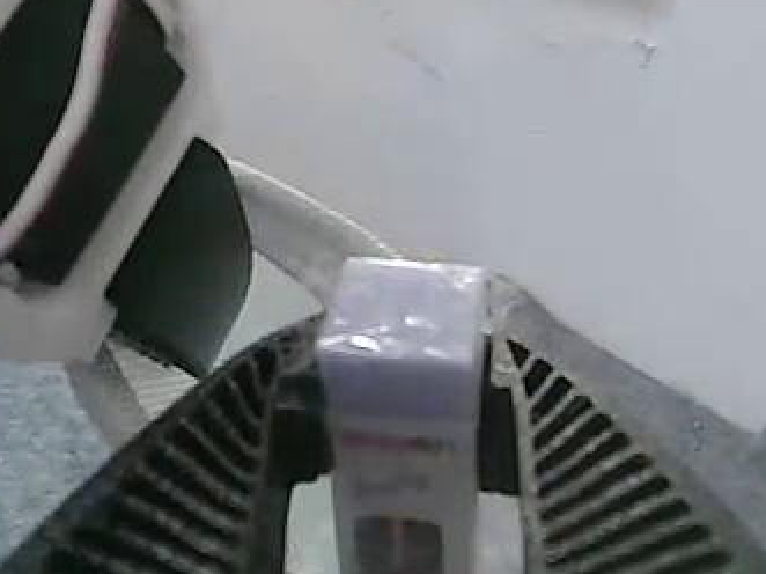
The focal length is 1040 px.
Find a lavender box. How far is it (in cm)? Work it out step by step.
Location: (401, 487)
Edges: (328, 439), (478, 448)
Apparent size = √((478 − 328)² + (448 − 439)²) = 150 px
Real size ≈ 1.8 cm
Distance = focal length × real size / apparent size = 1040 × 1.8 / 150 = 12.5 cm
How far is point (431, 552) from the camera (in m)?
0.132
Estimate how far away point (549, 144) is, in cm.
68.5
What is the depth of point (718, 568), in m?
0.088
